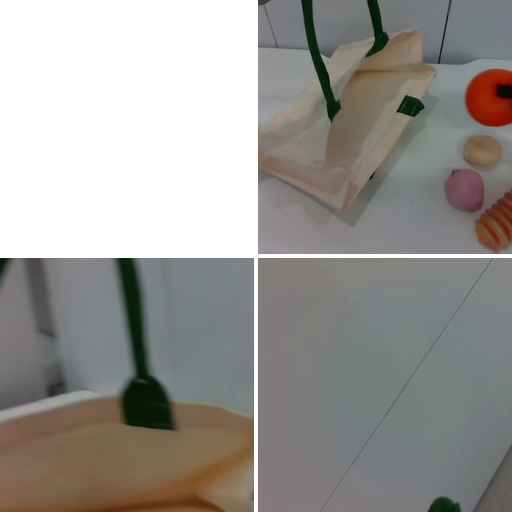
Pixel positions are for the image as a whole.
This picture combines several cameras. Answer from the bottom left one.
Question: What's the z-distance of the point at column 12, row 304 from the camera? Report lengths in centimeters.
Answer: 96.1 cm.

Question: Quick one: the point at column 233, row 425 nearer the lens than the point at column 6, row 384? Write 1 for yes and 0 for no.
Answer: 1

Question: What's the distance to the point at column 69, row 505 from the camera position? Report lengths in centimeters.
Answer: 50.8 cm.

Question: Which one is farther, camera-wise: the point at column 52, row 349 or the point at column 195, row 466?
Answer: The point at column 52, row 349.

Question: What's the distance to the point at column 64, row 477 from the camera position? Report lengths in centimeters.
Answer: 47.3 cm.

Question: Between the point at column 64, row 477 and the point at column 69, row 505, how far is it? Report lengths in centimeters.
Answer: 4.9 cm.

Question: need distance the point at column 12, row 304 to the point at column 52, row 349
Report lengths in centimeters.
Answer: 12.0 cm.

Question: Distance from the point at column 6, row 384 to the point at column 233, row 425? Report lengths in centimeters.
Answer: 66.1 cm.

